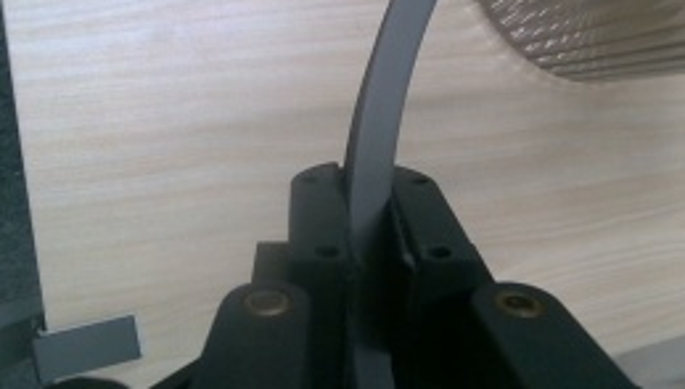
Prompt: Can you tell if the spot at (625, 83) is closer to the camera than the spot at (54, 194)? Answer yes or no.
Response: no

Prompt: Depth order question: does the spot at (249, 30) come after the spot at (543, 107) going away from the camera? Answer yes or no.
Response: no

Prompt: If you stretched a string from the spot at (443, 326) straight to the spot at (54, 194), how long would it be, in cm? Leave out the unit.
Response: 22.1

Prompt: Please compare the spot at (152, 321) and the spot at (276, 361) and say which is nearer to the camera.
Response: spot at (276, 361)

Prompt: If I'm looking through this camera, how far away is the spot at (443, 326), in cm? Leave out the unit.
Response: 8.0

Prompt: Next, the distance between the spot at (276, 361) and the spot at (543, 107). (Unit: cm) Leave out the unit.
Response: 31.7

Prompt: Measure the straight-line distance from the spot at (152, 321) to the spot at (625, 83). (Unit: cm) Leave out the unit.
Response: 31.3

